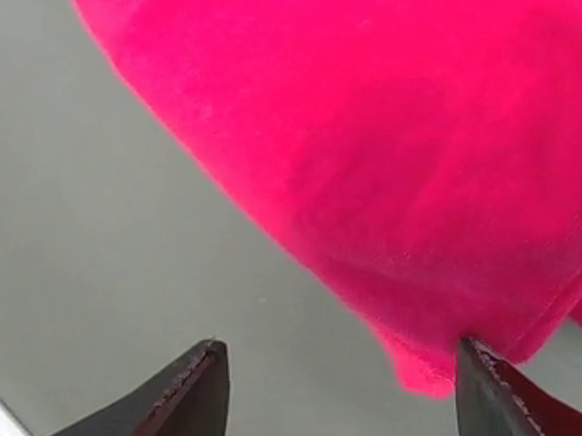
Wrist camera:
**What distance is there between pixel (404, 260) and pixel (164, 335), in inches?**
roughly 4.5 inches

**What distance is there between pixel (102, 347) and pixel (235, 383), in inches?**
roughly 2.4 inches

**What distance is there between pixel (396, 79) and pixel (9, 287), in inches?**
roughly 7.6 inches

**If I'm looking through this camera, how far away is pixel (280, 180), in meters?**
roughly 0.151 meters

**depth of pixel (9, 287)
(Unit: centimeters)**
roughly 27.2 centimeters

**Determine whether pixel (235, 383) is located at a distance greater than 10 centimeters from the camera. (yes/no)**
yes

